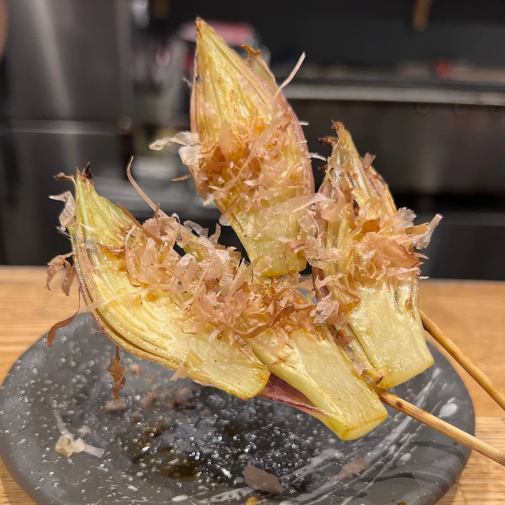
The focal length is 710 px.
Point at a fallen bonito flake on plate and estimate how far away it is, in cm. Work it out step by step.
Location: (72, 443)
Edge pixels: (54, 416), (101, 457)
Apparent span = sqrt((101 - 54)^2 + (457 - 416)^2) = 62 px
Real span ≈ 1.5 cm
Distance from the camera = focal length * real span / apparent span = 710 * 1.5 / 62 = 17.2 cm
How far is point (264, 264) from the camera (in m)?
0.176
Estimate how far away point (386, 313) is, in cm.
17.2
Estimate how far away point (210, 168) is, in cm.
18.1
